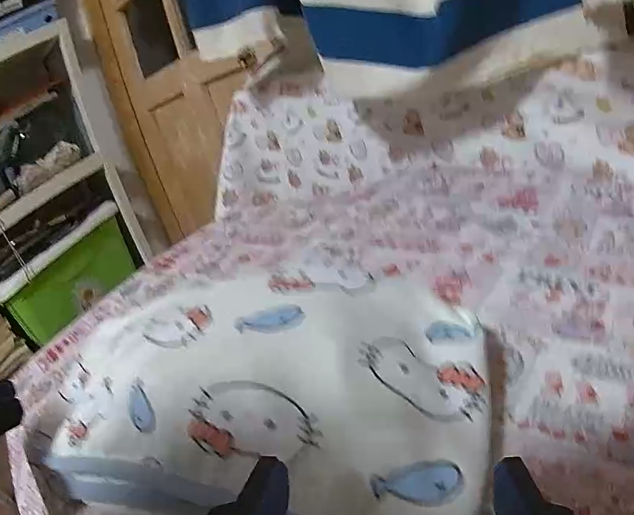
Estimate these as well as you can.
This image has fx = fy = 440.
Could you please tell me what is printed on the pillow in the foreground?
The pillow is printed with white cartoon cat faces wearing red bows, along with blue fish.

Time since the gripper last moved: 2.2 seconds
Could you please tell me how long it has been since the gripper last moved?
It has been 2.2 seconds since the gripper last moved.

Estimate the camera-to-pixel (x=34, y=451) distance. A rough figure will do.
27 cm

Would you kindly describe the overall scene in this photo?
The photo shows a bed with a pink and white patterned cover and a white printed pillow in front. A wooden door and shelves holding various items are on the left, and a blue and white striped fabric hangs at the top. Dark gripper tips are visible along the bottom edge.

